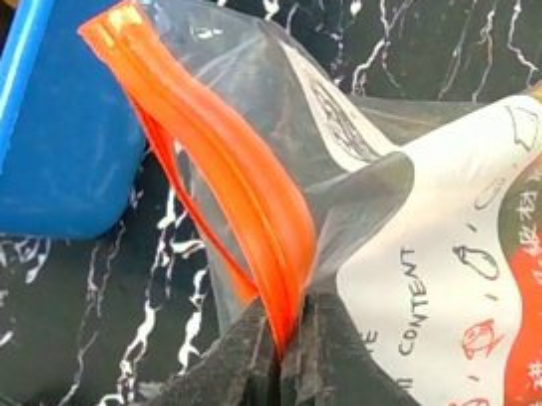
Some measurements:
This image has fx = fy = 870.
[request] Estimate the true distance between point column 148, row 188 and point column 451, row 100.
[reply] Roughly 19.3 cm.
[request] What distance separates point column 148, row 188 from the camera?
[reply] 51.8 cm, roughly.
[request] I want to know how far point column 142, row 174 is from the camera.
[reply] The depth is 52.3 cm.
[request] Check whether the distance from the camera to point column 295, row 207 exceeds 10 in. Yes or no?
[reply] no
